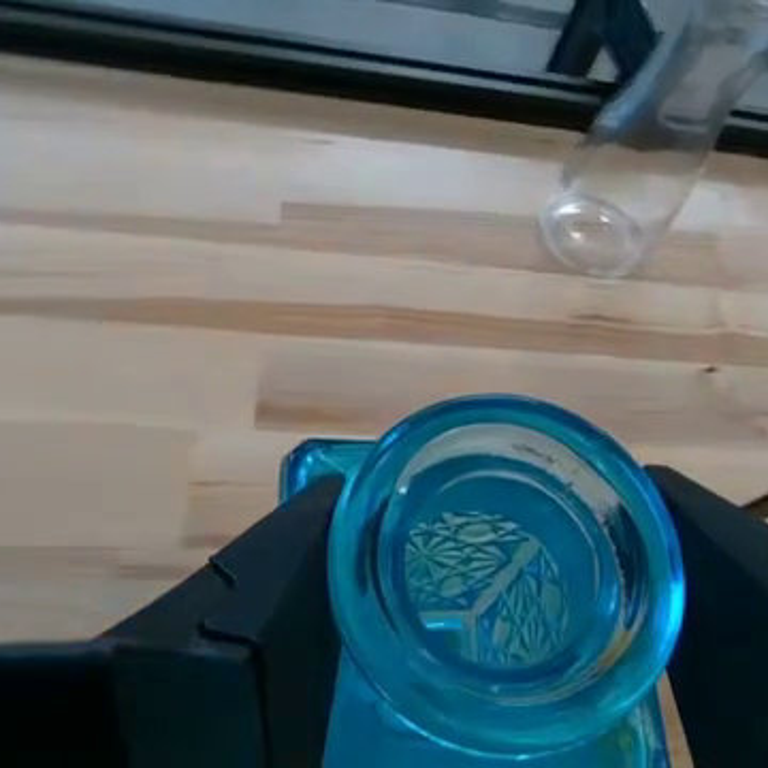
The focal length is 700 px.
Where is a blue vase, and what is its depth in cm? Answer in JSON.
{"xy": [506, 577], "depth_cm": 9.3}
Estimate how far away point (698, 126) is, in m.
0.276
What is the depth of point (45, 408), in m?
0.261
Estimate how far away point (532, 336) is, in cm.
32.1
